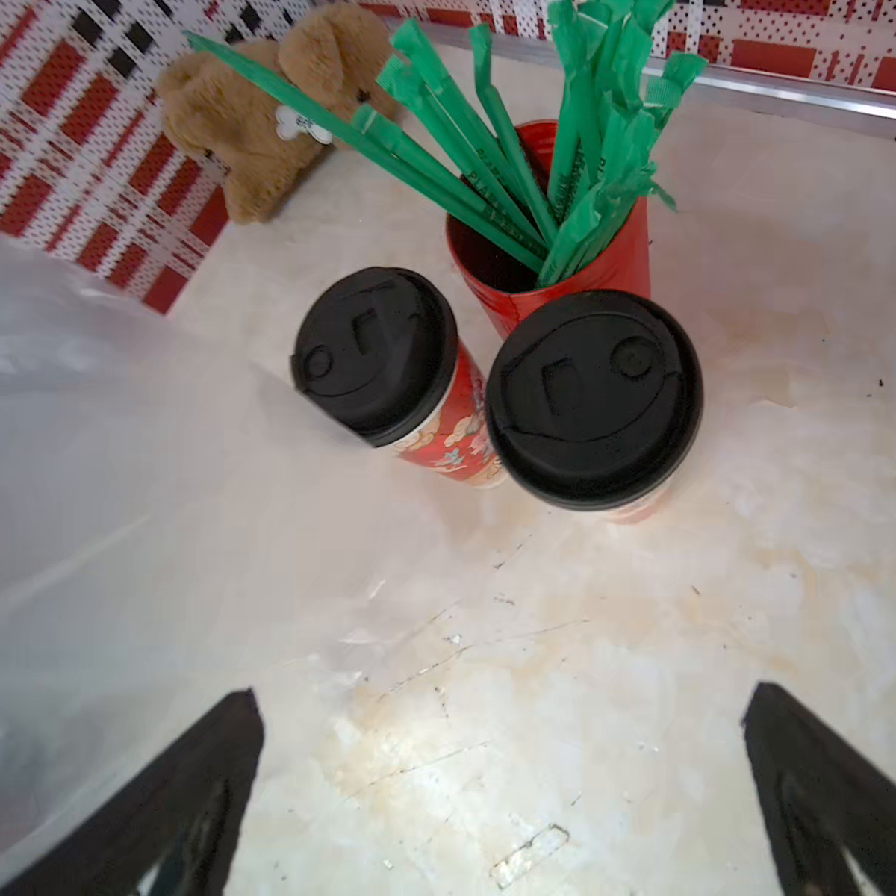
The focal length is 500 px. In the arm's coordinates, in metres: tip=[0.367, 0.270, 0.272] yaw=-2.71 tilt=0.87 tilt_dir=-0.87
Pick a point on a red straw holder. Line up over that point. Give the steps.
Red straw holder: pixel (619, 266)
Where the gripper would land: (615, 671)
Error right in the picture ≈ 0.028 m
Error up in the picture ≈ 0.184 m
Picture right, in the arm's axes = (cos(yaw), sin(yaw)) = (cos(-2.71), sin(-2.71)) = (-0.908, -0.418)
Picture up, in the arm's axes = (-sin(yaw), cos(yaw)) = (0.418, -0.908)
Move = error right × picture right + error up × picture up = 0.028 × (-0.908, -0.418) + 0.184 × (0.418, -0.908) = (0.051, -0.179) m
Goal = tip + move = (0.367, 0.270) + (0.051, -0.179) = (0.418, 0.091) m
Length of the move = √(0.051² + (-0.179)²) = 0.186 m
Lined up to begin with (within 0.02 m)? 0.186 ≥ 0.02, so no
